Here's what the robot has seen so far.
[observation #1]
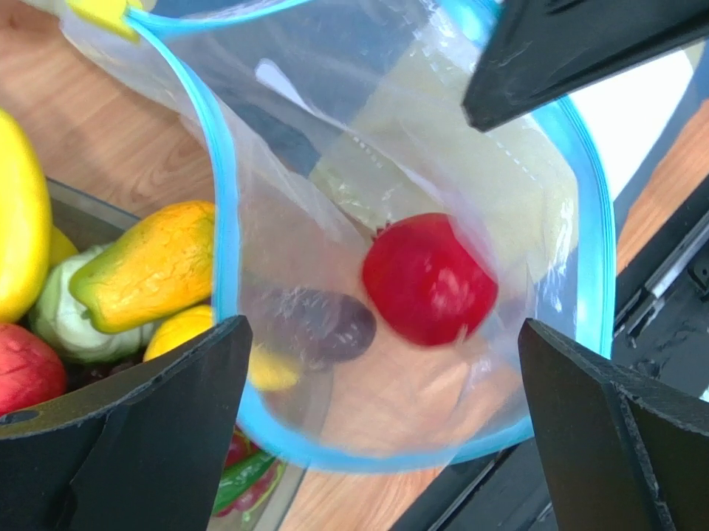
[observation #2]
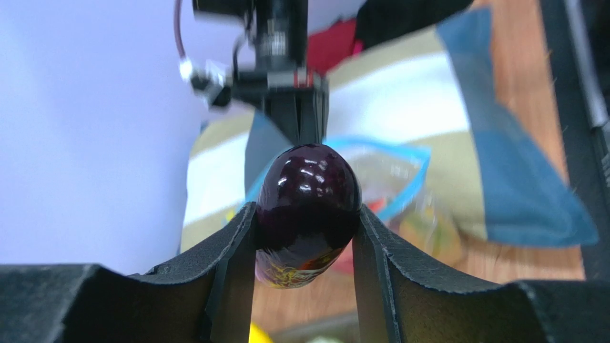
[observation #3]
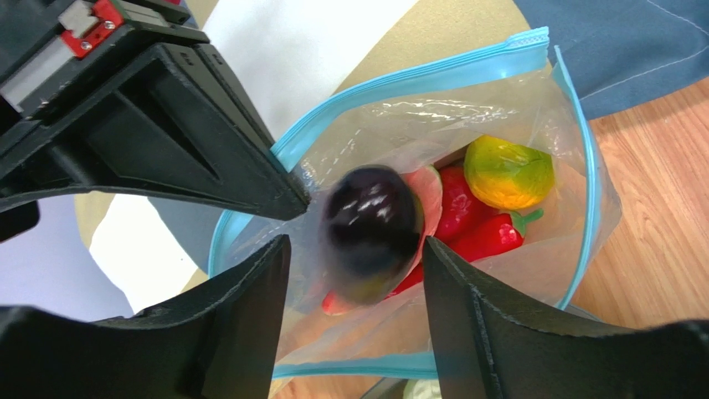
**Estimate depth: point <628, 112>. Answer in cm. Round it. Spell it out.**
twenty-nine centimetres

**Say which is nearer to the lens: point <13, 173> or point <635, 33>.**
point <13, 173>

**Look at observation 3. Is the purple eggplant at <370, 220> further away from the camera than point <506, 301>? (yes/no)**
yes

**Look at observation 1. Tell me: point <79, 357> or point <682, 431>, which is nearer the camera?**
point <682, 431>

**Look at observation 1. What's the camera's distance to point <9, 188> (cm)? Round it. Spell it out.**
thirty-one centimetres

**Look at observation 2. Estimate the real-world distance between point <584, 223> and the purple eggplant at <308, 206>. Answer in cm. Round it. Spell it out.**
thirty-nine centimetres

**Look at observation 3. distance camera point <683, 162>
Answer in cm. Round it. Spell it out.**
twenty-eight centimetres

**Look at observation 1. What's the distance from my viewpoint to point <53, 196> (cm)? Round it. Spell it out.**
thirty-six centimetres

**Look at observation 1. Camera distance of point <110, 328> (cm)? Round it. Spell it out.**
twenty-nine centimetres

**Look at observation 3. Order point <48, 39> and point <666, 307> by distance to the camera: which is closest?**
point <48, 39>

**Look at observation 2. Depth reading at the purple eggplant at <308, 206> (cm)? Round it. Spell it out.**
eleven centimetres

